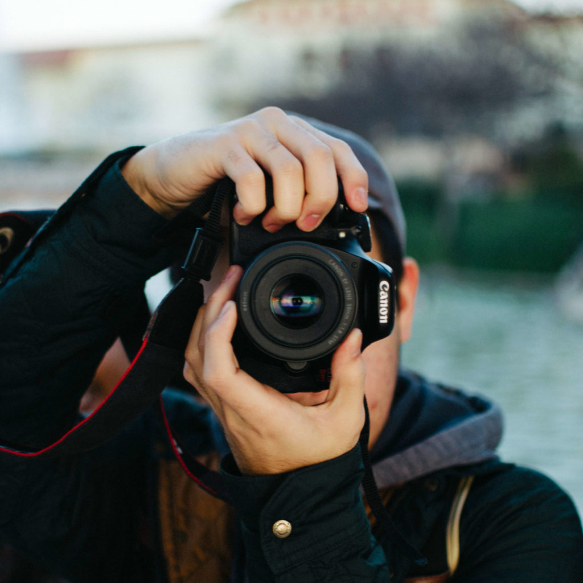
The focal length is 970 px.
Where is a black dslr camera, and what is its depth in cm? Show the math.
Position in the image: (307, 296)
Opposite edges: (263, 382), (350, 211)
Span in pixels = √((350 - 263)² + (382 - 211)²) = 192 px
Physical span ≈ 11.0 cm
Distance = focal length · physical span / span in pixels = 970 · 11.0 / 192 = 55.6 cm
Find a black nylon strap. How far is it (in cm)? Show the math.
Position in the image: (378, 501)
Opposite edges: (364, 398), (415, 563)
Span in pixels = √((415 - 364)² + (563 - 398)²) = 173 px
Physical span ≈ 10.4 cm
Distance = focal length · physical span / span in pixels = 970 · 10.4 / 173 = 58.3 cm
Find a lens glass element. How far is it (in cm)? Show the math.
Position in the image: (296, 301)
Opposite edges: (296, 329), (297, 273)
Span in pixels = √((297 - 296)² + (329 - 273)²) = 56 px
Physical span ≈ 3.2 cm
Distance = focal length · physical span / span in pixels = 970 · 3.2 / 56 = 55.4 cm
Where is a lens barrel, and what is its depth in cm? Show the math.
Position in the image: (297, 300)
Opposite edges: (259, 348), (335, 254)
Span in pixels = √((335 - 259)² + (348 - 254)²) = 121 px
Physical span ≈ 6.8 cm
Distance = focal length · physical span / span in pixels = 970 · 6.8 / 121 = 54.5 cm
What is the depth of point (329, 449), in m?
0.542
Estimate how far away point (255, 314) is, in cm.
54.1
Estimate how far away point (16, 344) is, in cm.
60.8
